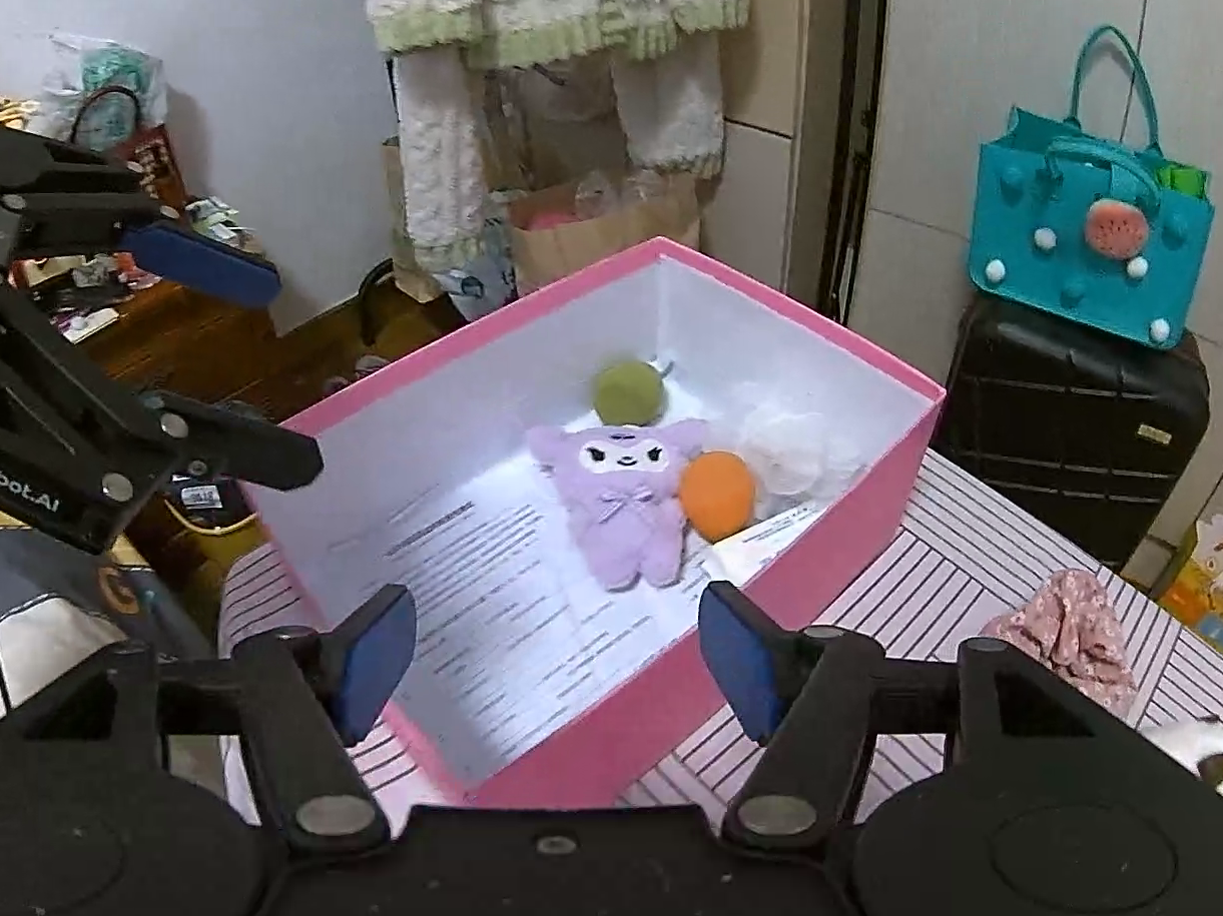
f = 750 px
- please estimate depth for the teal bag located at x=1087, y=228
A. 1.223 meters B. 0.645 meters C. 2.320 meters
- B
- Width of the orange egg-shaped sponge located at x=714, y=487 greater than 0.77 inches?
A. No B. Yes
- B
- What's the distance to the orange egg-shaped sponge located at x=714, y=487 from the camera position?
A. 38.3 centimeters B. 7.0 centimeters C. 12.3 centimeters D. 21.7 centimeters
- A
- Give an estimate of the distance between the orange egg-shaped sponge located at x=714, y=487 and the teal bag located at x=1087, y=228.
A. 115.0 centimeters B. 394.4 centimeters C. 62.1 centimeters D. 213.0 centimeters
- C
